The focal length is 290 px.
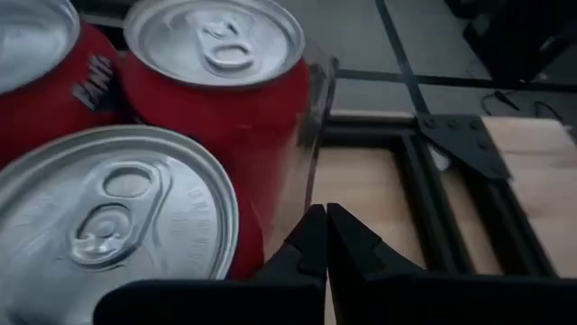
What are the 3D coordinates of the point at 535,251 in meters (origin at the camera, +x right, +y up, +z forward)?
(0.160, -0.056, 0.188)

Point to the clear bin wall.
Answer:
(317, 107)

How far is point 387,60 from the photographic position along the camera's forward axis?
1516mm

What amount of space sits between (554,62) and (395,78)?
0.912 meters

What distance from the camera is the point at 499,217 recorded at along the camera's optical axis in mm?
201

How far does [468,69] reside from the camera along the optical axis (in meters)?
1.539

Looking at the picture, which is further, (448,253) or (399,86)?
(399,86)

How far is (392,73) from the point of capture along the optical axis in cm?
146.6

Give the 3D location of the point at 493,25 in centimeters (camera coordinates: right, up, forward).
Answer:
(114.7, 77.7, 162.8)

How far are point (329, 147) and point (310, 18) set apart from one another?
1.613 m

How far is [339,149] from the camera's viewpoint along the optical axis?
230 mm

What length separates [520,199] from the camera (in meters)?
0.228

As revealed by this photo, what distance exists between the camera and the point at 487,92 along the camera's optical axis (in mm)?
1443

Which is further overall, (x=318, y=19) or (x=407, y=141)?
(x=318, y=19)

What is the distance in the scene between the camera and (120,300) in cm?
3.6

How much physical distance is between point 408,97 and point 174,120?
4.584 ft

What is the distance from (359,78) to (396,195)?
1.287 meters

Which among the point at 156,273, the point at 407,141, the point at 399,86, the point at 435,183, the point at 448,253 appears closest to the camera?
the point at 156,273
